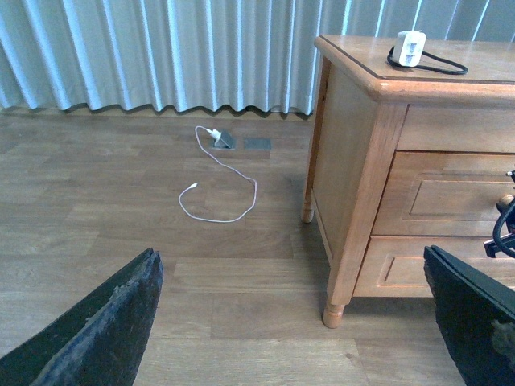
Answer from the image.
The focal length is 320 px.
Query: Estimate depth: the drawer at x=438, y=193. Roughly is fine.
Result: 467 millimetres, roughly.
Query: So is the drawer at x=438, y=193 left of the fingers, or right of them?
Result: My answer: right.
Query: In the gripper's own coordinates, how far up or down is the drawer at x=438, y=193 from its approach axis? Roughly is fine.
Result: The gripper should go 161 millimetres down.
